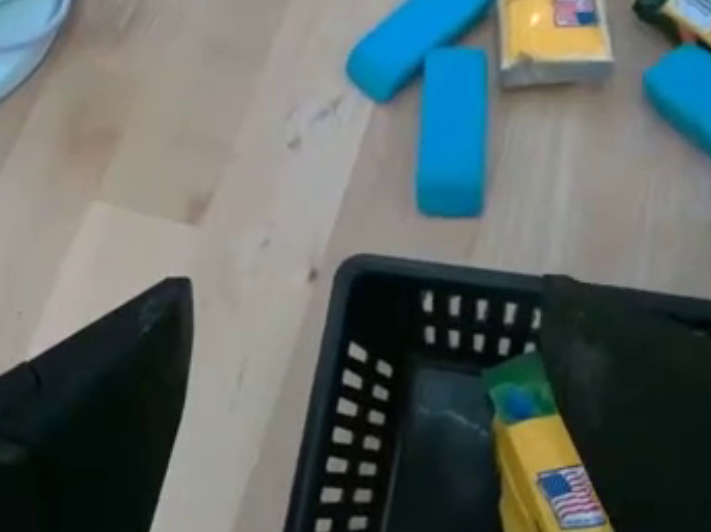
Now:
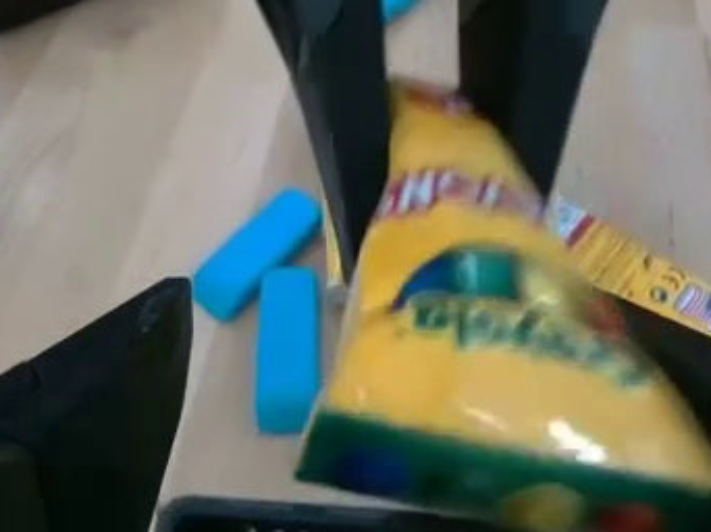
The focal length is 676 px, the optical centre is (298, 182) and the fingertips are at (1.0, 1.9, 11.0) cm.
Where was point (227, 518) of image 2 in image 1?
[402, 277]
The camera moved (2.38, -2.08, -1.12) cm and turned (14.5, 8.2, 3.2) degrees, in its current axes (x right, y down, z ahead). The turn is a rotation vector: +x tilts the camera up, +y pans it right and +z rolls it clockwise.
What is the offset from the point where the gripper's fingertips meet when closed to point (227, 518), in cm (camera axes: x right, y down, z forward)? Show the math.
In image 1: (402, 277)
Lens distortion: small
Corrected for the turn = (402, 277) rotated by (-14.5, -8.2, -3.2) degrees = (318, 456)
Shift in x = 318 - 227 = 91 px
Pixels from centre = 318 - 298 = 20 px
Depth = (focal length * move right - pixels from centre * move ahead) / shift = (676 * 2.38 - 20 * (-1.12)) / 91 = (1608.88 - (-22.4)) / 91 = 1631.28 / 91 = 17.9 cm
Right of the camera = (x - centre x) * depth / focal length = (227 - 298) * 17.9 / 676 = -1.9 cm
Down from the camera = (y - centre y) * depth / focal length = (518 - 182) * 17.9 / 676 = 8.9 cm
From the fingertips = (right, down, depth) - fingertips = (-1.9, 8.9, 17.9) - (1.0, 1.9, 11.0) = (-2.9, 7.0, 6.9) cm
Between the fingers? no
